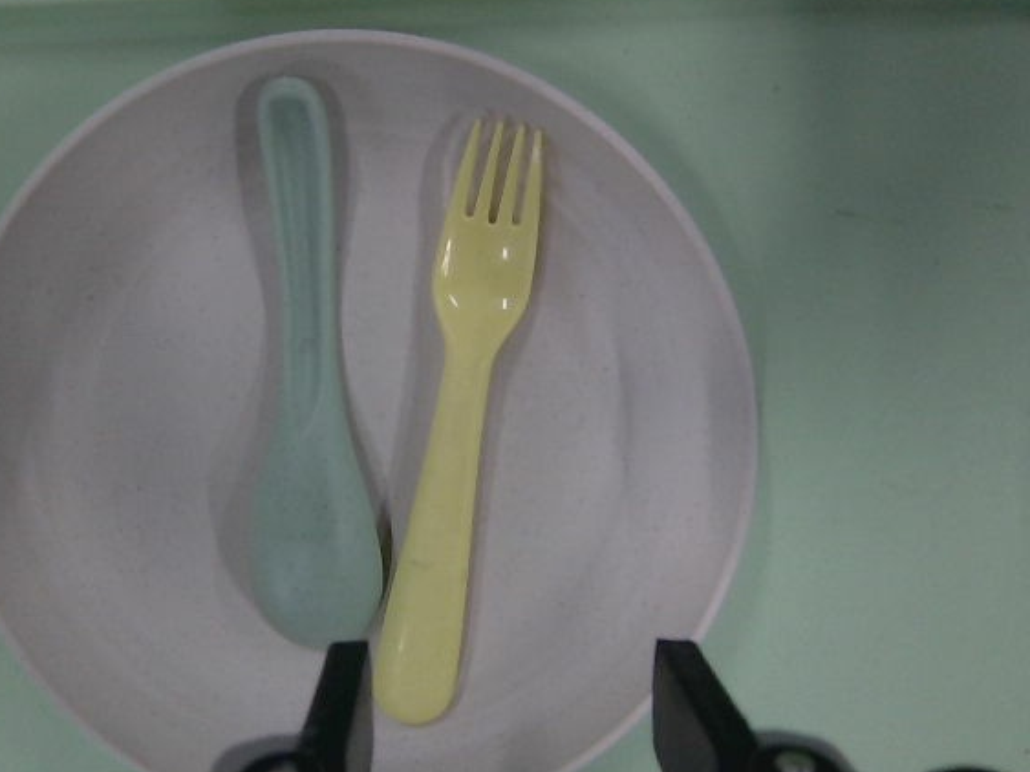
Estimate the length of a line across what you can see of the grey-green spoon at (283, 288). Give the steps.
Real span ≈ 14.5 cm
Edge pixels: (260, 91), (325, 647)
Apparent span = sqrt((325 - 260)^2 + (647 - 91)^2) = 560 px
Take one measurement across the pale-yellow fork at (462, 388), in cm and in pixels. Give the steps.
Real span ≈ 15.8 cm
Edge pixels: (400, 721), (511, 128)
Apparent span = sqrt((511 - 400)^2 + (721 - 128)^2) = 603 px
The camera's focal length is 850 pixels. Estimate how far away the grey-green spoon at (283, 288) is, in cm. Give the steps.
Depth = focal length * real span / apparent span = 850 * 14.5 / 560 = 22.0 cm
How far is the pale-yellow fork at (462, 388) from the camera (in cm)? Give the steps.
Depth = focal length * real span / apparent span = 850 * 15.8 / 603 = 22.3 cm
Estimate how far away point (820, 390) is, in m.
0.229
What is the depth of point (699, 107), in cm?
22.1
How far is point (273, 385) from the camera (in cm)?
22.4
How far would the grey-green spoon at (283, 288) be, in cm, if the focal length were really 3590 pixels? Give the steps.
Depth = focal length * real span / apparent span = 3590 * 14.5 / 560 = 93.0 cm
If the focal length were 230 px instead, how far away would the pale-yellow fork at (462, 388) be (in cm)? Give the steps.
Depth = focal length * real span / apparent span = 230 * 15.8 / 603 = 6.0 cm
